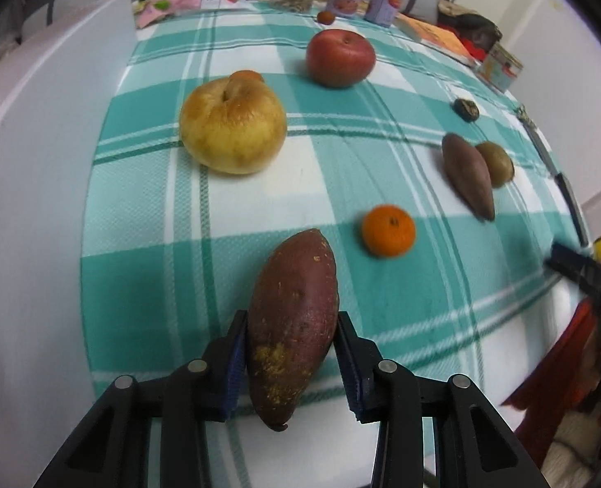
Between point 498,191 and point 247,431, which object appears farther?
point 498,191

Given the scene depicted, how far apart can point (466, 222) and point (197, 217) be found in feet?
0.69

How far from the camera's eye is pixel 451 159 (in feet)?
0.61

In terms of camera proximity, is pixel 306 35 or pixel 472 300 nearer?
pixel 472 300

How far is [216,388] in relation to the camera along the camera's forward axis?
0.217ft

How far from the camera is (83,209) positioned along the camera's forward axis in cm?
12.6

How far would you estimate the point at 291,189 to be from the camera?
0.16 meters

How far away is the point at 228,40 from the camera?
0.790 feet

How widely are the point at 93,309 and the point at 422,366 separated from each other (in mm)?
203

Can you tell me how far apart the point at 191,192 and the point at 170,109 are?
9.7cm

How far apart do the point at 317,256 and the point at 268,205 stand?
2.52 inches

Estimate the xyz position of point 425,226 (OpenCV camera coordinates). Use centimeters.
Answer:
(9.2, -1.3, 17.1)

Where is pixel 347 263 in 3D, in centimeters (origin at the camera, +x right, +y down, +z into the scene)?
(2.8, 1.2, 14.8)

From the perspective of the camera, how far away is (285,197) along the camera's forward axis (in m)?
0.16

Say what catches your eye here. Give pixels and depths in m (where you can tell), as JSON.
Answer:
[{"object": "red apple", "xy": [341, 57], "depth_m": 0.181}, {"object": "yellow apple", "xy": [232, 125], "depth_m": 0.119}, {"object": "brownish-green round fruit", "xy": [497, 164], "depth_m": 0.178}, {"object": "reddish-brown sweet potato", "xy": [294, 309], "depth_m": 0.089}, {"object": "mandarin", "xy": [388, 229], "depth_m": 0.137}, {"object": "white board", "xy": [47, 145]}]

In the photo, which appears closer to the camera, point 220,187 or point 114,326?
point 114,326

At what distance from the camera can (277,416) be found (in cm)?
8.0

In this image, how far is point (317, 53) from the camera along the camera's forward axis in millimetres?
185
